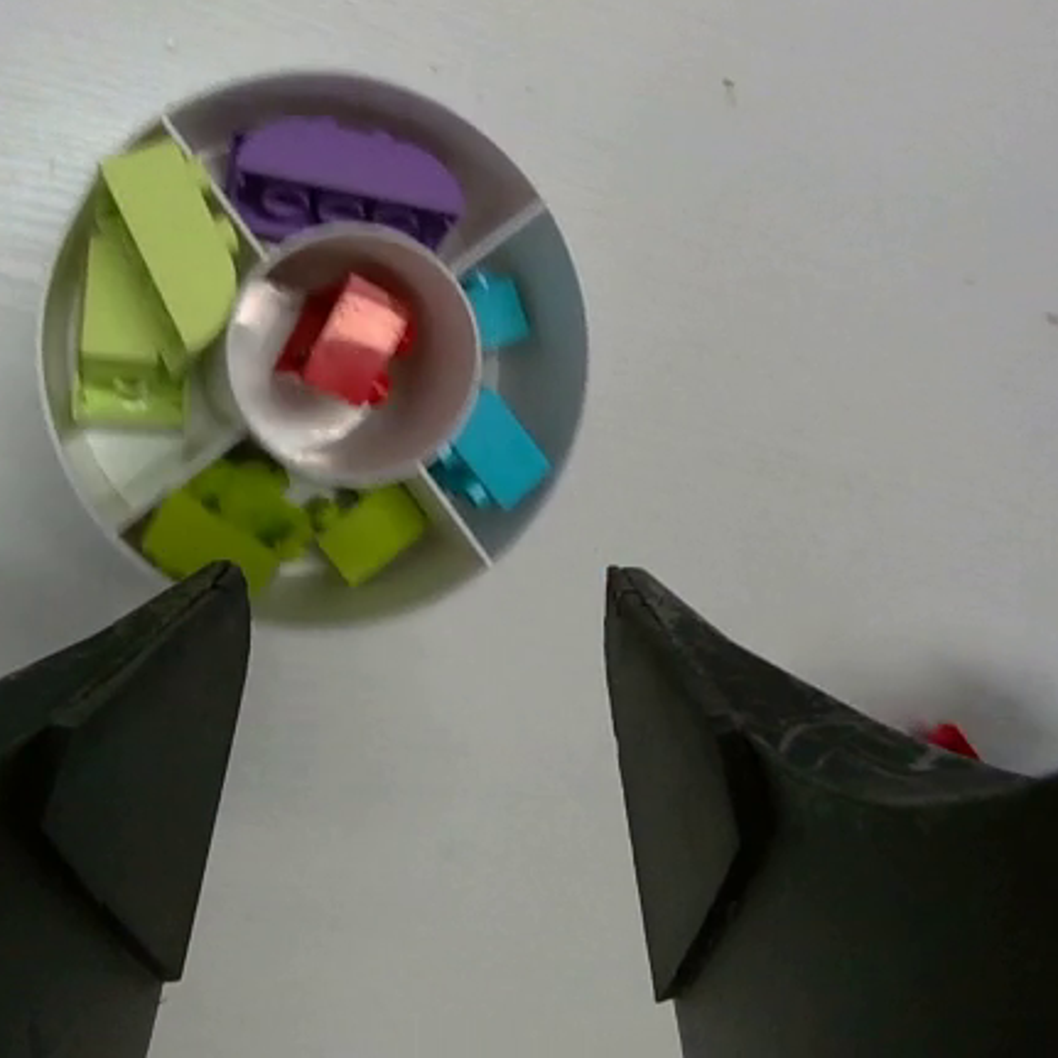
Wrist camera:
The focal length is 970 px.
Query: From this camera angle, which side of the lime-green lego at 190,536 should you avoid searching to find the red lego at 354,327: left or right?
Result: Left.
Query: To get the red lego at 354,327 more centred, should the arm rotate the camera a bit right?
Result: No.
Query: The lime-green lego at 190,536 gets reached by a sideways scan starting at the image centre if the scan goes which way, right or left?
Result: Left.
Query: If the camera wanted to lean toward the purple lego at 298,173, which way would it lean, right or left?
Result: Left.
